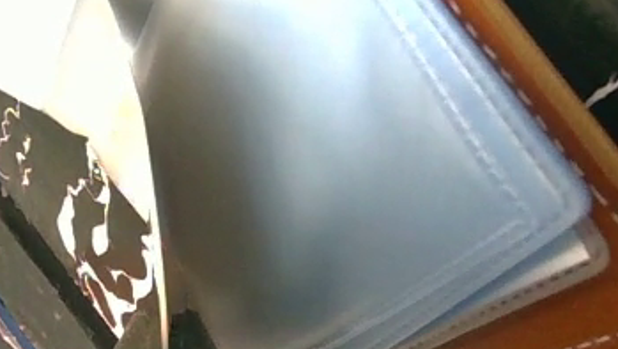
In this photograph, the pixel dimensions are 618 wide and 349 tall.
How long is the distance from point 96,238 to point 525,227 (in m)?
0.143

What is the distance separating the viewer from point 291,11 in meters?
0.101

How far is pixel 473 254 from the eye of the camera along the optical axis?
94mm

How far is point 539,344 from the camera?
9.9 centimetres

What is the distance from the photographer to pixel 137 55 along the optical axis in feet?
0.421

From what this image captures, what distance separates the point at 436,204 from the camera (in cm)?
9.6

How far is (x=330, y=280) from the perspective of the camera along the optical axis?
0.373 feet

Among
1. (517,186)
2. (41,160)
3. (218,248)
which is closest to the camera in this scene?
(517,186)

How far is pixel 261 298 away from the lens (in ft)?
0.415

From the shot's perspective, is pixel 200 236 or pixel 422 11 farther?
pixel 200 236

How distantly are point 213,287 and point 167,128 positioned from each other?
1.16 inches

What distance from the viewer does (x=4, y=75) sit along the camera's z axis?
152 mm

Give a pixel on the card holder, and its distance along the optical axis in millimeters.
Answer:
[523,271], 91 millimeters

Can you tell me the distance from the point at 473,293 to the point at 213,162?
0.047 metres

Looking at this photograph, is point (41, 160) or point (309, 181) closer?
point (309, 181)

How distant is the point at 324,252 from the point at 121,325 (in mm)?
125

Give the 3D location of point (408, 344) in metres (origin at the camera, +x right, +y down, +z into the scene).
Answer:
(0.013, 0.024, 0.108)

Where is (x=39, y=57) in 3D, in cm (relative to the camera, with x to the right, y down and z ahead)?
(-5.2, -2.3, 14.4)
